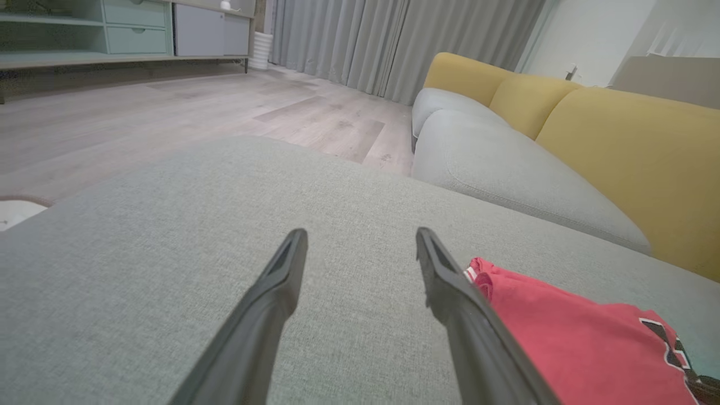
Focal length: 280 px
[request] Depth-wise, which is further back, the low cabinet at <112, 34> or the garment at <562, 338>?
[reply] the low cabinet
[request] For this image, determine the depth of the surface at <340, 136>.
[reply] about 174.7 centimetres
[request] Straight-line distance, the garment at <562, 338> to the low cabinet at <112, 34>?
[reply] about 216.3 centimetres
